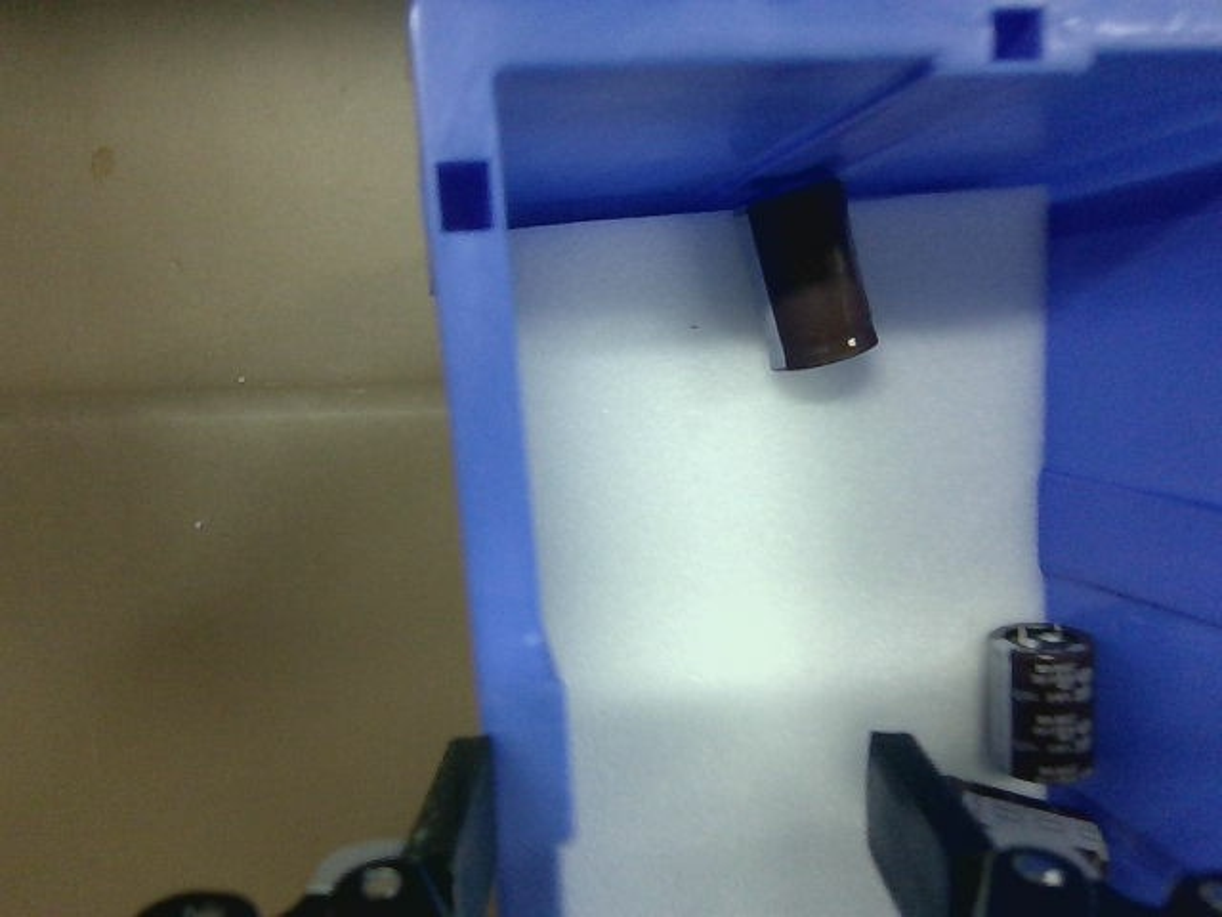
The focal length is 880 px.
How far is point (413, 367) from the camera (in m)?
0.285
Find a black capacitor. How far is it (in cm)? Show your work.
Location: (1041, 663)
Opposite edges: (1040, 623), (1040, 782)
Apparent size = 782 - 623 = 159 px
True size ≈ 4.7 cm
Distance from the camera = focal length * true size / apparent size = 880 * 4.7 / 159 = 26.0 cm
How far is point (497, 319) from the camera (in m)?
0.131
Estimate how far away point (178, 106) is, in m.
0.270
